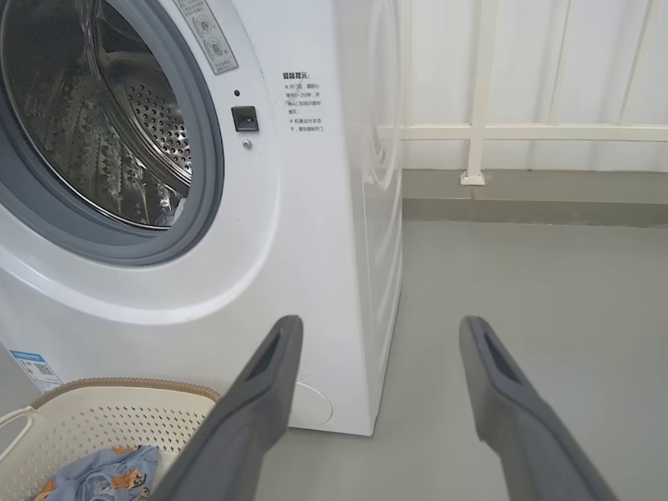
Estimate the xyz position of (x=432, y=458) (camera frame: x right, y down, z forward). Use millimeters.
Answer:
(130, 277, 507)

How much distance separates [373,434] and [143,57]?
2.310 ft

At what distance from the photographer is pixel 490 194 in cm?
100.9

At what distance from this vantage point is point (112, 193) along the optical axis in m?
0.68

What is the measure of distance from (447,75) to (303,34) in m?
0.81

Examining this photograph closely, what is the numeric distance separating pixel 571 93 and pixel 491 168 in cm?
27.7

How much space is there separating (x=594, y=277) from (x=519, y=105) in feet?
1.58

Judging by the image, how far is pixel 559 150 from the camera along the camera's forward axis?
106.2cm

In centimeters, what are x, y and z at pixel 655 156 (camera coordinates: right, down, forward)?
(88.1, -26.1, 100.9)

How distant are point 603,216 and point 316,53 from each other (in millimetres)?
936

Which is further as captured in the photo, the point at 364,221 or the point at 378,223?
the point at 378,223

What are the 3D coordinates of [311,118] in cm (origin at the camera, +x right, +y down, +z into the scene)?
(-1.7, -10.3, 31.5)

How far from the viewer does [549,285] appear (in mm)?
773

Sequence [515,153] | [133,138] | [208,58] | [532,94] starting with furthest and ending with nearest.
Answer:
[515,153] > [532,94] > [133,138] > [208,58]

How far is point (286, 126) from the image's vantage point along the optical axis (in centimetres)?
32.4

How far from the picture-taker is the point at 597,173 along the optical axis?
1.05 meters

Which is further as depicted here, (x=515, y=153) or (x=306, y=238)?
(x=515, y=153)

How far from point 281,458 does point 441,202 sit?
725 mm

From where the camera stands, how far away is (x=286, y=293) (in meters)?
0.42

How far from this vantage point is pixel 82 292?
1.712 feet

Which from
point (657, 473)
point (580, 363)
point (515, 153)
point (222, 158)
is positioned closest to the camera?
point (222, 158)

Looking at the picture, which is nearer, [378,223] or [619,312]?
[378,223]

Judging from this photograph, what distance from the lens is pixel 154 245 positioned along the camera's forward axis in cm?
44.7
